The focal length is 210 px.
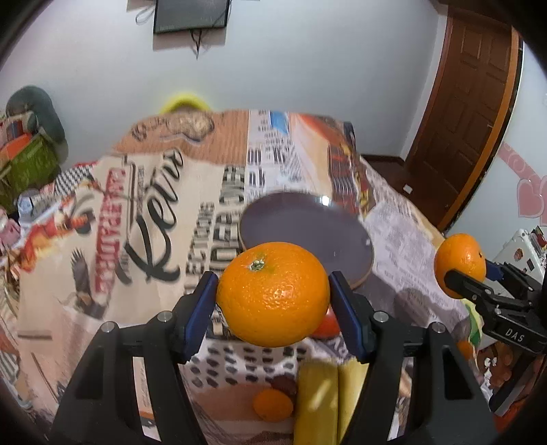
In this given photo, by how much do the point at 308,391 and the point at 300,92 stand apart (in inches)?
58.14

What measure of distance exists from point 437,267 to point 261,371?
19.7 cm

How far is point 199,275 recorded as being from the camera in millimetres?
228

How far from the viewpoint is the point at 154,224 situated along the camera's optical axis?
0.27 metres

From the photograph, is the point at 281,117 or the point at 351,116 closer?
the point at 281,117

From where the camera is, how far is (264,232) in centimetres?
28.5

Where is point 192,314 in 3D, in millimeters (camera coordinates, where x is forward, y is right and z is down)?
(76, -34, 39)

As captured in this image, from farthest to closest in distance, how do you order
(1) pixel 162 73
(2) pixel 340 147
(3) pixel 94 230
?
(1) pixel 162 73
(2) pixel 340 147
(3) pixel 94 230

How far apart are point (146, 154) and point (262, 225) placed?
0.974 feet

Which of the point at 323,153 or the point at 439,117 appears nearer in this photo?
the point at 323,153

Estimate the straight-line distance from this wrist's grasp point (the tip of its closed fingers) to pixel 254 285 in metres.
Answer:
0.04

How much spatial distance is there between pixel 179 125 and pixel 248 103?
2.951 ft

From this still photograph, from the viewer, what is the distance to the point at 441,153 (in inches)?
56.19

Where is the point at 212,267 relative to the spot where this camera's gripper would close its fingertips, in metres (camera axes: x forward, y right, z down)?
(0.110, -0.073, 0.021)

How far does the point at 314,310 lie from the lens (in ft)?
0.30

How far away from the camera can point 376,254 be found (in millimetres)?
296

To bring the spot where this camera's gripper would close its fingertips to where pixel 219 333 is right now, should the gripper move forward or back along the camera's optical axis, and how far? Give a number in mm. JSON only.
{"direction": "forward", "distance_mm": 55}

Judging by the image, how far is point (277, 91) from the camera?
1.16m

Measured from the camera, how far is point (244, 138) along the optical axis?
491mm

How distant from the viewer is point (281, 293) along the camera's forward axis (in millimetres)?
91

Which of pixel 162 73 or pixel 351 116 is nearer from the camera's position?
pixel 162 73

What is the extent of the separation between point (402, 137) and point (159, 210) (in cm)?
229.6

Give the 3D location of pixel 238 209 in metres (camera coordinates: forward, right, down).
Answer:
(0.323, -0.055, -0.017)

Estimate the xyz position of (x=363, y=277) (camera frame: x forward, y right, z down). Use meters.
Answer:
(0.237, 0.110, 0.071)

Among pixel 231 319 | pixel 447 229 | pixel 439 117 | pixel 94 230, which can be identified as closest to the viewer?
pixel 231 319

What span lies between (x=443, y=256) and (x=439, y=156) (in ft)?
6.68

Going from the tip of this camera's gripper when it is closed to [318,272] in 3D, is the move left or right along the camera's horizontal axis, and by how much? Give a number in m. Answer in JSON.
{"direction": "right", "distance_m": 0.023}
